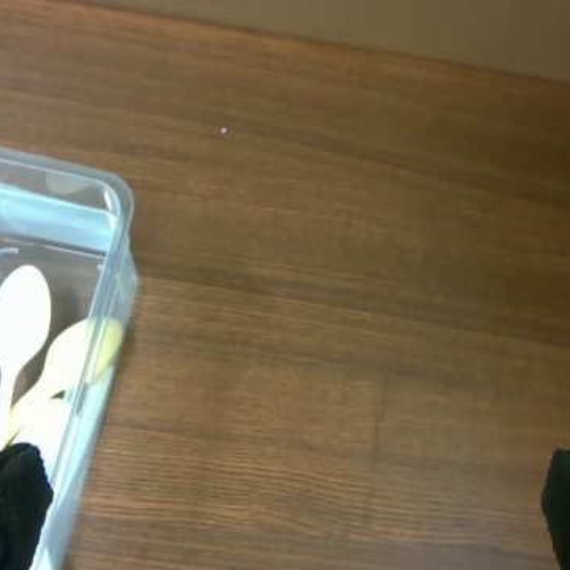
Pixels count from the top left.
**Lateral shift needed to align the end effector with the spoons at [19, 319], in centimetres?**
17.0 cm to the left

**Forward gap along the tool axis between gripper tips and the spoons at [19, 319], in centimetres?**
20.3 cm

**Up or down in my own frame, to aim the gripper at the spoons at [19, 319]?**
down

